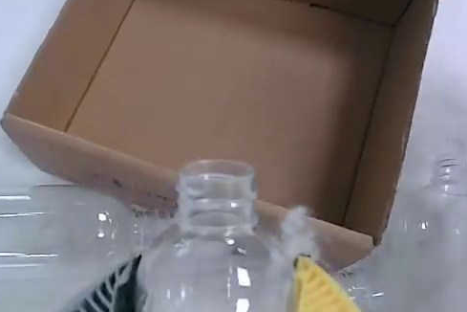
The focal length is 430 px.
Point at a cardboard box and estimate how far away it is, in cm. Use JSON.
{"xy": [262, 93], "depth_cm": 22.9}
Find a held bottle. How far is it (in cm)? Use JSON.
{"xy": [443, 256], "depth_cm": 19.4}
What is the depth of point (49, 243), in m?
0.210
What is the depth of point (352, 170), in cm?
21.5
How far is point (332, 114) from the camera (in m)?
0.226
